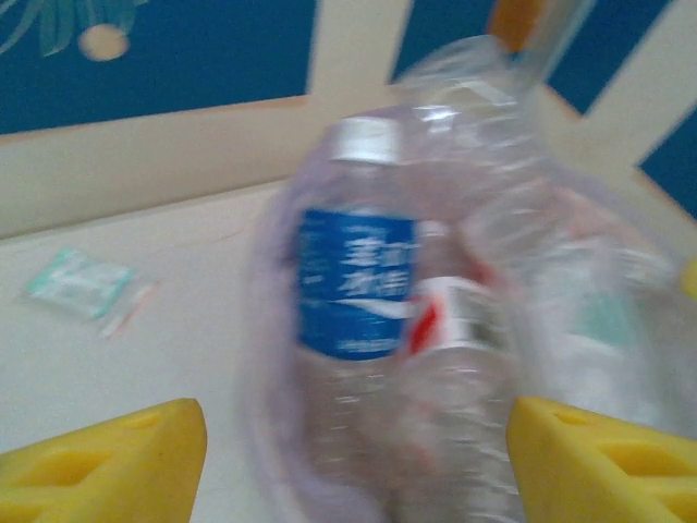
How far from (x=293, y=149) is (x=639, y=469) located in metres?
0.62

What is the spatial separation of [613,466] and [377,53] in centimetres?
59.2

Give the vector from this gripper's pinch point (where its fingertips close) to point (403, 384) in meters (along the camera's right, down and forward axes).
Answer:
(0.027, 0.029, 0.130)

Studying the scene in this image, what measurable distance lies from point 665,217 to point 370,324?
1.991 ft

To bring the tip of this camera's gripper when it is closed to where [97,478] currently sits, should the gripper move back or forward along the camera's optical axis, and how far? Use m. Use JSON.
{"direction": "back", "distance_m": 0.033}

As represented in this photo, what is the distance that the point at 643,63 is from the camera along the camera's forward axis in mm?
578

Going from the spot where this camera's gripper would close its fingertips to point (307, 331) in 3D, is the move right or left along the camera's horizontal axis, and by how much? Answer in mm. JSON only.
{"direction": "left", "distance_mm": 21}

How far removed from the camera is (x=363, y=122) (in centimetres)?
20.3

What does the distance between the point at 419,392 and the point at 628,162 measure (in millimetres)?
595

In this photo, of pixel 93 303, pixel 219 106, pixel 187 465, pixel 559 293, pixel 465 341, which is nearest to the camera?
pixel 187 465

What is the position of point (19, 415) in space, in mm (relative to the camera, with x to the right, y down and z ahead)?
(-316, 148, 406)

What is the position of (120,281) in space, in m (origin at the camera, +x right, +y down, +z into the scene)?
(-0.269, 0.024, 0.501)

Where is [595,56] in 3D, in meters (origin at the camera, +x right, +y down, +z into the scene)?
(0.366, -0.304, 0.630)

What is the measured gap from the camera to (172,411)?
0.272ft

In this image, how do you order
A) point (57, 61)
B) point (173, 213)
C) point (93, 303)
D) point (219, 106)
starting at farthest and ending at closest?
point (173, 213) > point (219, 106) > point (93, 303) > point (57, 61)

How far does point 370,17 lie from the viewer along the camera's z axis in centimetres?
52.1

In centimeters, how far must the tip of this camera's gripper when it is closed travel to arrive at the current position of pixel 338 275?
10.5

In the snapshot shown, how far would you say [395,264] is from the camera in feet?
0.66

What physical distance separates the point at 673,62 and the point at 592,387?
1.789 feet

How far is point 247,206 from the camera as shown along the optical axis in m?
0.61

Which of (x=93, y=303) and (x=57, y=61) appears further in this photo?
(x=93, y=303)

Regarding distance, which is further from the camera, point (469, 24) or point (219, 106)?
point (469, 24)

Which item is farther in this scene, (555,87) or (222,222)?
(555,87)

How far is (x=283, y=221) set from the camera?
0.20 m

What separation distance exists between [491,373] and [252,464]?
300 millimetres

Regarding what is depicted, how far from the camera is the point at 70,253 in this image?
509mm

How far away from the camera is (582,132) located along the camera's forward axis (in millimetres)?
679
